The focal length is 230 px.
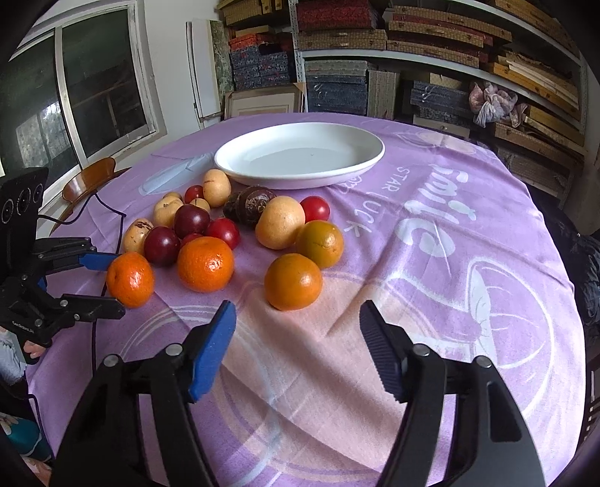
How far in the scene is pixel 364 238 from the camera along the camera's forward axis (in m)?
0.209

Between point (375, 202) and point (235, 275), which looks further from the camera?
point (375, 202)

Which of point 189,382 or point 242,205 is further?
point 242,205

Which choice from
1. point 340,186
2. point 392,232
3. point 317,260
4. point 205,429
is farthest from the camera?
point 340,186

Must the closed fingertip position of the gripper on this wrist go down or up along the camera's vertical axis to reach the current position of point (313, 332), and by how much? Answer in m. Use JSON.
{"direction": "down", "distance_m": 0.020}

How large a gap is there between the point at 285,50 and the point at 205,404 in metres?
1.863

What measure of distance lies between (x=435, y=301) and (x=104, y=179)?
4.140ft

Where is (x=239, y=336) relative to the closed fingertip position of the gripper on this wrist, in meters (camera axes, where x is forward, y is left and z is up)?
(0.016, 0.041, -0.025)

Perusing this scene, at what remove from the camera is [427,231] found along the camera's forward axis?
209 millimetres

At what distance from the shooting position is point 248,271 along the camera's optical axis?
7.46 inches

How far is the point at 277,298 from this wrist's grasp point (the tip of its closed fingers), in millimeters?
19

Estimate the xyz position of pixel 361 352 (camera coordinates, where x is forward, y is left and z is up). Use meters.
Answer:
(0.130, -0.040, -0.066)

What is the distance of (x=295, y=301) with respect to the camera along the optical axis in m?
0.140

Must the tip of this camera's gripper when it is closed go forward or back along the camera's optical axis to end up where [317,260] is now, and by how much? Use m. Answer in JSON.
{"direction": "forward", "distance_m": 0.041}

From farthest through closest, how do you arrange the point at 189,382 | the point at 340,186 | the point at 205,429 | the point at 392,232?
the point at 340,186
the point at 392,232
the point at 205,429
the point at 189,382

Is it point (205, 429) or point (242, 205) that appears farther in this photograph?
point (242, 205)

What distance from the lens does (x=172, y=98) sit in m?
1.158

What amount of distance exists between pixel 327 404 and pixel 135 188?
494mm

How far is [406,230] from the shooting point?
0.695 feet

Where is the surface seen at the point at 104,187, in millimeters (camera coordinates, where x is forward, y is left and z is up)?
(448, 526, 162)

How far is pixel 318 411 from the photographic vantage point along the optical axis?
0.345 feet

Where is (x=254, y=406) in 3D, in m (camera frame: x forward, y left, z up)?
(0.108, 0.025, -0.093)

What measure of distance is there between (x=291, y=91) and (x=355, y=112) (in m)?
0.427

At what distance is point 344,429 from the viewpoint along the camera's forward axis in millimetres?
95

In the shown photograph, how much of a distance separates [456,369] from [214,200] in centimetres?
27.2

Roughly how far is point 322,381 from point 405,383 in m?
0.069

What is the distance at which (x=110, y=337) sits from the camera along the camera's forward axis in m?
0.141
